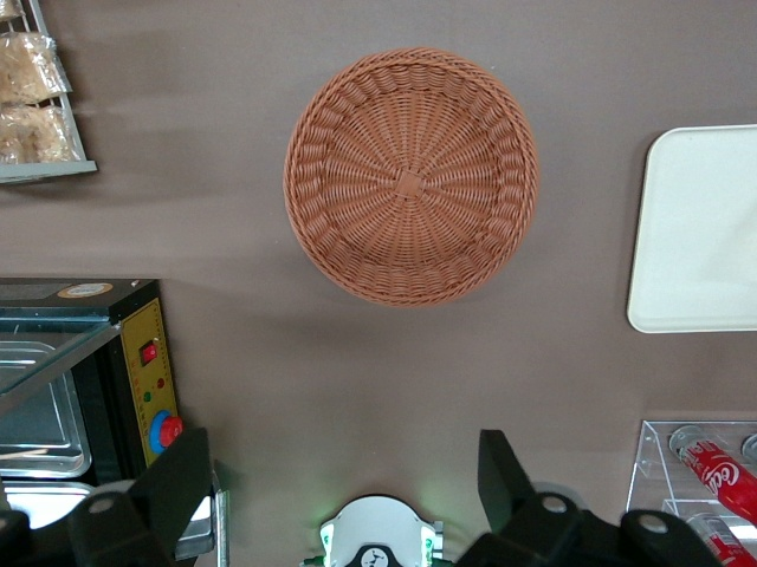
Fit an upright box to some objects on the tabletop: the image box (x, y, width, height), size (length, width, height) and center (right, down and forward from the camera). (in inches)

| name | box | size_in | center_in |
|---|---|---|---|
| round wicker basket | [284, 48, 254, 258] | [11.2, 11.1, 2.3] | [1.5, -4.7, 21.9] |

